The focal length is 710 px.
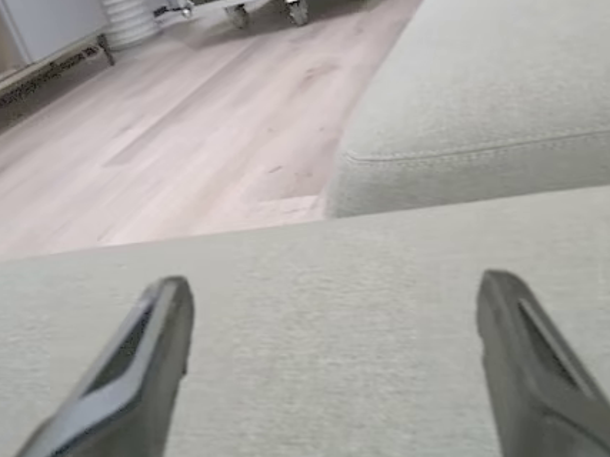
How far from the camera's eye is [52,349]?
1.049 feet

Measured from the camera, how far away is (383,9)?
2.483 m

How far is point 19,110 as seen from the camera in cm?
282.6

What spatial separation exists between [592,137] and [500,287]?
1.342ft

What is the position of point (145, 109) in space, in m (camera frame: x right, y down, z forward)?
(-0.505, -0.376, 2.244)

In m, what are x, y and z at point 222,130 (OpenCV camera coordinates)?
(-0.214, -0.251, 1.825)

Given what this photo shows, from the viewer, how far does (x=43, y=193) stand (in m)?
1.807

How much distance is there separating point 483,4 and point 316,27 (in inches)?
75.00

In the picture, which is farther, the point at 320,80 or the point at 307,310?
the point at 320,80

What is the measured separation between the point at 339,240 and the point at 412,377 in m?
0.129

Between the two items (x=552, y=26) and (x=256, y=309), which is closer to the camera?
(x=256, y=309)

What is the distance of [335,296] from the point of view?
290 millimetres

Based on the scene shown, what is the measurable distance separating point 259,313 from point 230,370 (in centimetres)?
3.9

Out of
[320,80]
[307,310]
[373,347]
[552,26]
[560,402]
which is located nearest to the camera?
[560,402]

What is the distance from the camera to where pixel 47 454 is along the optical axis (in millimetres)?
77

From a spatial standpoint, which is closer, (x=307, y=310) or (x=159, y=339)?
(x=159, y=339)

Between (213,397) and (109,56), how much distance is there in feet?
9.949

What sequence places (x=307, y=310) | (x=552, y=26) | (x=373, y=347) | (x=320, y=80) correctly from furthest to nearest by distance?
(x=320, y=80), (x=552, y=26), (x=307, y=310), (x=373, y=347)

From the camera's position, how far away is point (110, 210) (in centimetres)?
155.8

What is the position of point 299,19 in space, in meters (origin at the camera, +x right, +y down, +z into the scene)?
(-0.022, -0.778, 2.636)

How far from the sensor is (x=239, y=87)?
2.133 metres

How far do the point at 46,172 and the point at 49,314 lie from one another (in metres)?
1.714

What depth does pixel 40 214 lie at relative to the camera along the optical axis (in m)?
1.675
